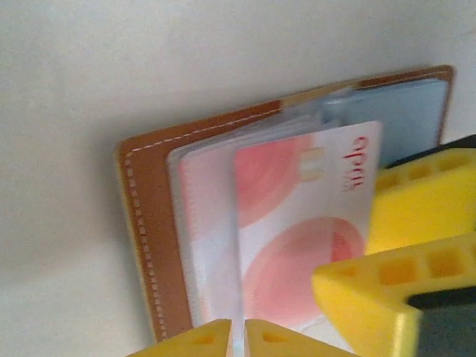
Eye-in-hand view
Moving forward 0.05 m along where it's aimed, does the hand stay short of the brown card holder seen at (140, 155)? no
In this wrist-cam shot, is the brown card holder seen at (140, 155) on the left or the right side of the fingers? Left.
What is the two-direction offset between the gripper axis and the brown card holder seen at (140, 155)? Left 0.027 m and up 0.040 m.
